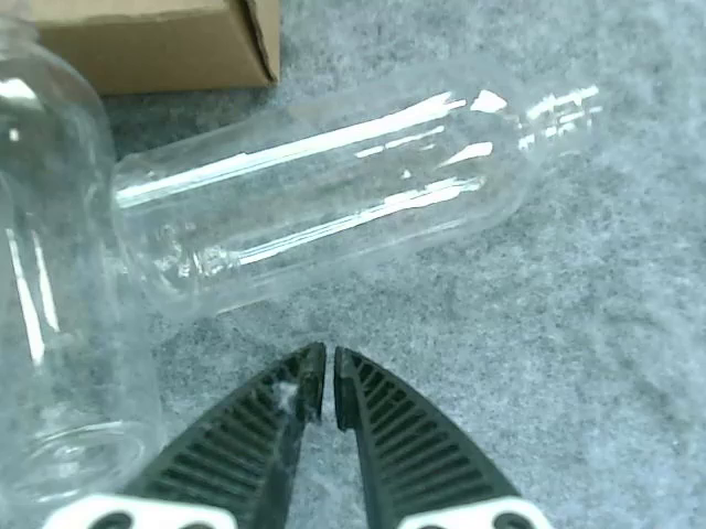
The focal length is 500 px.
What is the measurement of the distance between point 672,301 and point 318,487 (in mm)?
107

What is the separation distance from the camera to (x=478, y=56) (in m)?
0.15

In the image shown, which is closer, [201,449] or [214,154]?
[201,449]

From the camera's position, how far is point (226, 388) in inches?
5.40

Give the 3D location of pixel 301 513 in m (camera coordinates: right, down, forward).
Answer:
(-0.017, 0.065, 0.130)

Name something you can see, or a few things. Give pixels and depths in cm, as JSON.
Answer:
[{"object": "crosswise bottle", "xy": [353, 187], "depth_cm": 14.2}, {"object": "upright bottle", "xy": [55, 309], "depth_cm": 14.1}]

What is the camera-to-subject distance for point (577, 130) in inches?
5.56

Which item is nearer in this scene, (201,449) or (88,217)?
(201,449)

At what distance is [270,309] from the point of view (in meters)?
0.14

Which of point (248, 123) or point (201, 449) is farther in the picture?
point (248, 123)

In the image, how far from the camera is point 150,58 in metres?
0.13

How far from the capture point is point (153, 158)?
0.479ft

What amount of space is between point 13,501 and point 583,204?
0.18m

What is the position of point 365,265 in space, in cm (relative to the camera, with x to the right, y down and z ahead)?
(0.0, 0.0, 13.9)

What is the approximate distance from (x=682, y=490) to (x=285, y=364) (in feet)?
0.35

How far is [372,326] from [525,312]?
0.04 meters

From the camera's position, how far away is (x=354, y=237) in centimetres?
14.0

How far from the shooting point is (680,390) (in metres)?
0.13
